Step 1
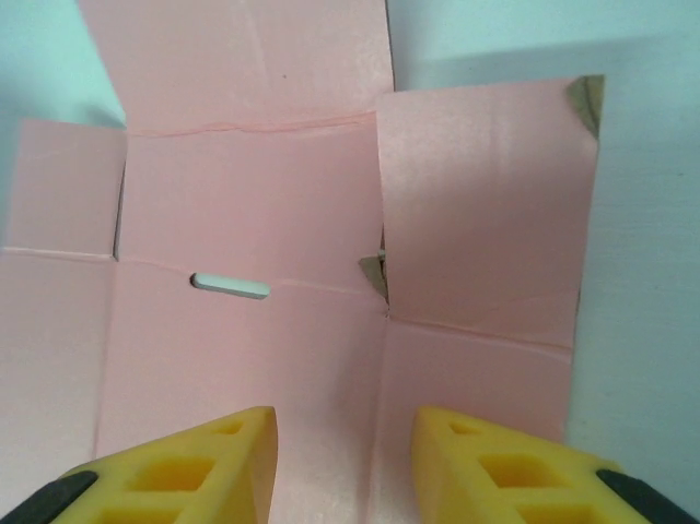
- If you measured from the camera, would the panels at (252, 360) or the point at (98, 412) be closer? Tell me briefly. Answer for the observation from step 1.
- The panels at (252, 360), I think.
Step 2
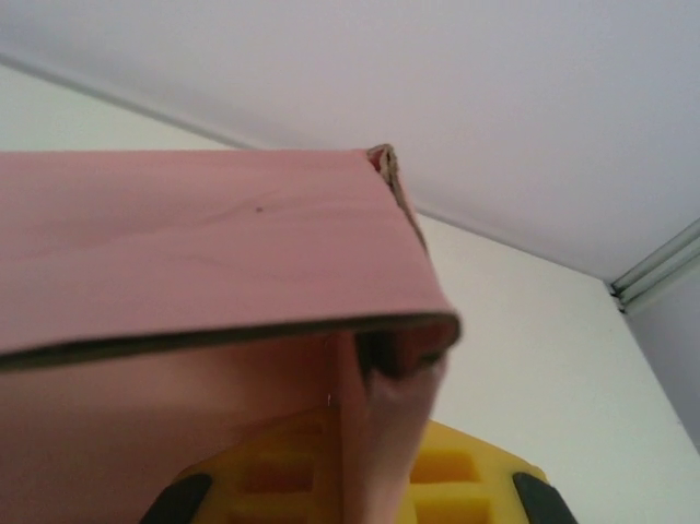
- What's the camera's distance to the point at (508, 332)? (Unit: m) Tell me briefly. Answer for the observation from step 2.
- 0.423 metres.
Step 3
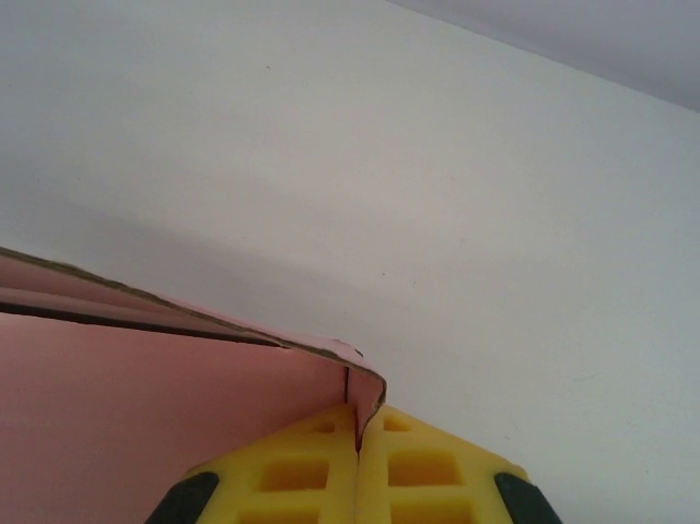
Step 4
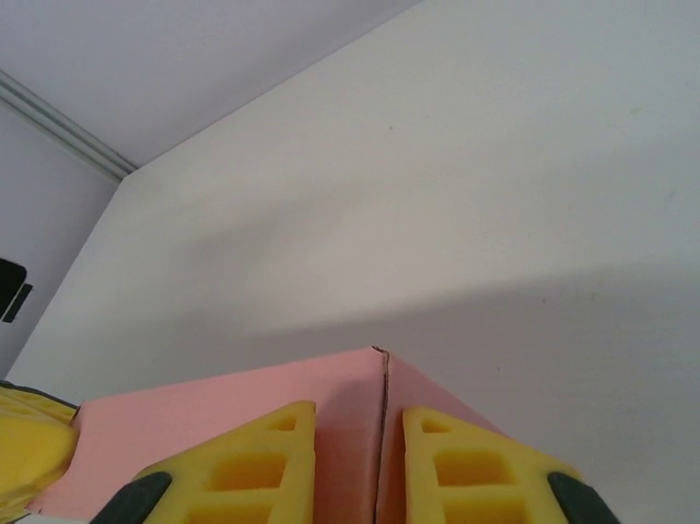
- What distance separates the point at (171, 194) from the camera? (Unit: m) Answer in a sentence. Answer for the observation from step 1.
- I'd say 0.117 metres.
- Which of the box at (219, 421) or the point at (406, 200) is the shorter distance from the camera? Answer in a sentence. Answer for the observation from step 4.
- The box at (219, 421) is closer to the camera.
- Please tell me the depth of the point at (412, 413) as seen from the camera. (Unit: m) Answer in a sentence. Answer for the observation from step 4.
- It's about 0.085 metres away.
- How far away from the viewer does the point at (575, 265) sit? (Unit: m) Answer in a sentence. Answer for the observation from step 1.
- That's 0.070 metres.
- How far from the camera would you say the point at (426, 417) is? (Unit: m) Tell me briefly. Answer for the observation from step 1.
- Depth: 0.086 metres.
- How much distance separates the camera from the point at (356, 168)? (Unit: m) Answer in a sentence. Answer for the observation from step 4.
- I'd say 0.319 metres.
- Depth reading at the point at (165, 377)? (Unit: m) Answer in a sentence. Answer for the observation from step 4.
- The camera is 0.330 metres from the point at (165, 377).
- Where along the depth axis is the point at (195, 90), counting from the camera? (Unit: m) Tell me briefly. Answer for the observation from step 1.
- 0.113 metres.
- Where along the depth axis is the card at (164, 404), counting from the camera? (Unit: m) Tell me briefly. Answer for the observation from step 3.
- Roughly 0.171 metres.
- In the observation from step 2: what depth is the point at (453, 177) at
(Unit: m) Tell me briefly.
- Estimated at 0.514 metres.
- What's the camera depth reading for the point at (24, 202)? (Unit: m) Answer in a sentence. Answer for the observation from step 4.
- It's 0.669 metres away.
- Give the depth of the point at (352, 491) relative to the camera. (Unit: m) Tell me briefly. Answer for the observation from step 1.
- Roughly 0.090 metres from the viewpoint.
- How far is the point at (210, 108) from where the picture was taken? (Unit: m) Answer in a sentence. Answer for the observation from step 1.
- The point at (210, 108) sits about 0.113 metres away.
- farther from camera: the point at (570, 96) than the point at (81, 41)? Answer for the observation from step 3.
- yes
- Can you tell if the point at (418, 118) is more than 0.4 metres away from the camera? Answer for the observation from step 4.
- no
